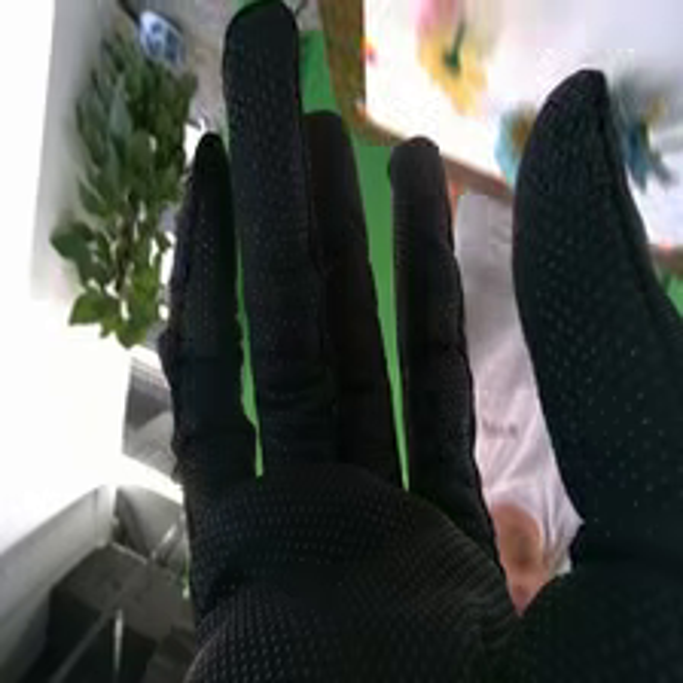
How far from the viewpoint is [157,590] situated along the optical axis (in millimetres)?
2719

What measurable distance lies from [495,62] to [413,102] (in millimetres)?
81

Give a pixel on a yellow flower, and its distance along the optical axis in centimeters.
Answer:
[455,65], 21.6 centimeters

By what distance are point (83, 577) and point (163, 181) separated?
187.0 centimetres

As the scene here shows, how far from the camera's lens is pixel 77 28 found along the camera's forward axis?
2265 mm

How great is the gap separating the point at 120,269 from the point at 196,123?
931 mm

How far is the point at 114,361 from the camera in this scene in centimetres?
295.8

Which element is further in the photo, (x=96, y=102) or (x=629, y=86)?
(x=96, y=102)

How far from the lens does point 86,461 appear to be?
279.2 cm

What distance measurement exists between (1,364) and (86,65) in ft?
4.014

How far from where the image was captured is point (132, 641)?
94.72 inches

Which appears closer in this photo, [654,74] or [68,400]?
[654,74]

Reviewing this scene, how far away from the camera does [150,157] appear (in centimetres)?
255.5

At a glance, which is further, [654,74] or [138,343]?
[138,343]

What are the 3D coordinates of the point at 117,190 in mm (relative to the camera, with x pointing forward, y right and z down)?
(2474, -1644, -607)

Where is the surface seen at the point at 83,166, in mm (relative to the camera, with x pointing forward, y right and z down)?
(2442, -1865, -698)

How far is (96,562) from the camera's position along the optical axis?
2827mm

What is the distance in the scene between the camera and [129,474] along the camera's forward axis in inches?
122.44

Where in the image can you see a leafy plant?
(123, 184)
